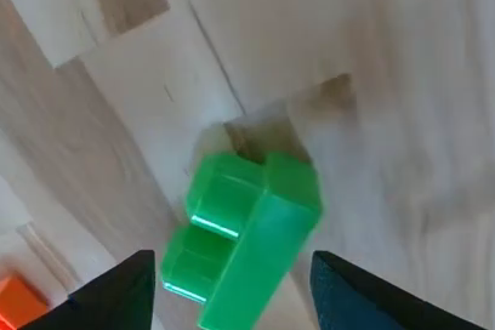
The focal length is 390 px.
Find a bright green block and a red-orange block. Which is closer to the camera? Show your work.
Bright green block: pixel (254, 206), depth: about 11.7 cm
Red-orange block: pixel (5, 306), depth: about 16.4 cm
Depths: 11.7 < 16.4
Closer to the camera: bright green block
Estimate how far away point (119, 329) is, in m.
0.073
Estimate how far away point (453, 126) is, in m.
0.130
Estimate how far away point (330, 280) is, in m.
0.093
